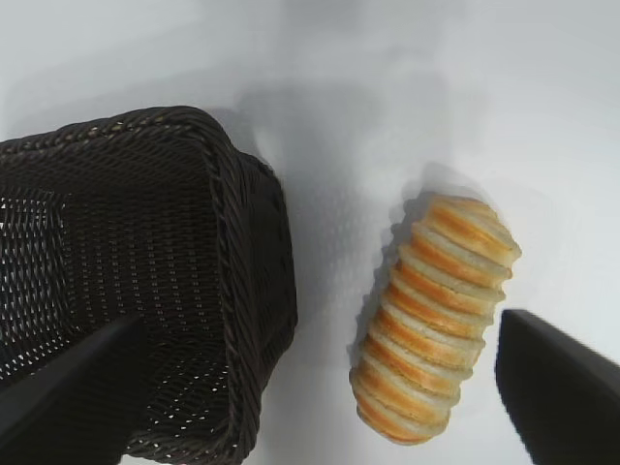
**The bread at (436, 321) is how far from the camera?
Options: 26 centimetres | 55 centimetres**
26 centimetres

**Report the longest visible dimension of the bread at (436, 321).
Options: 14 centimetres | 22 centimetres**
14 centimetres

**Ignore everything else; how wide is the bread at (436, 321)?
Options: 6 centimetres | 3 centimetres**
6 centimetres

